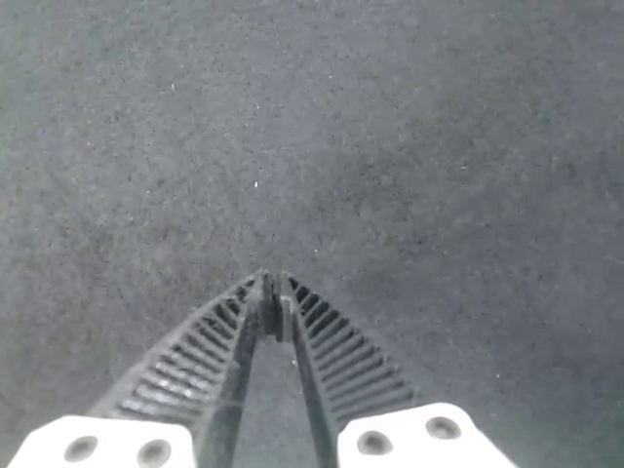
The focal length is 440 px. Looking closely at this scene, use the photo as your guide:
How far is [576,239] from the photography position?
0.447ft

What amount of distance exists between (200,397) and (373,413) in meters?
0.032

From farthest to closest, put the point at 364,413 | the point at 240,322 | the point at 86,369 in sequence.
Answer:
the point at 86,369
the point at 240,322
the point at 364,413

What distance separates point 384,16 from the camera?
147mm

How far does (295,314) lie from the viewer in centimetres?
11.0

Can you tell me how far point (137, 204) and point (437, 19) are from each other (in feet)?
0.393

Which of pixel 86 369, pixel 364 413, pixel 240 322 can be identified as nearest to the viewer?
pixel 364 413

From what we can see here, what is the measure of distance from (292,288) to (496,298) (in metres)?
0.065

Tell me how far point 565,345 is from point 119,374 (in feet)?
0.488

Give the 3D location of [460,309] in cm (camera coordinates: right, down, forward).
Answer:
(4.9, 2.6, 14.1)

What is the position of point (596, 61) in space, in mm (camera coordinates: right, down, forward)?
(89, -51, 137)

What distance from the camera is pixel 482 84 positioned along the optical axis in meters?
0.142

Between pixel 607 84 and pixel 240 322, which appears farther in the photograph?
pixel 607 84

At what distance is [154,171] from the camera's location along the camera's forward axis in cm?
15.9

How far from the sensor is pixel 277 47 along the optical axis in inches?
6.02

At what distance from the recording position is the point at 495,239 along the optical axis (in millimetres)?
140

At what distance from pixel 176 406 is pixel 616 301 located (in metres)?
0.129

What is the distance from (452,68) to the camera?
0.471 ft

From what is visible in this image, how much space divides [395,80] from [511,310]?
82 millimetres

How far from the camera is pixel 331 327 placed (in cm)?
10.3

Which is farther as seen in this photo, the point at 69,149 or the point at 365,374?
the point at 69,149

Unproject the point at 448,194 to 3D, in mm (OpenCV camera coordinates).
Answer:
(46, -10, 142)
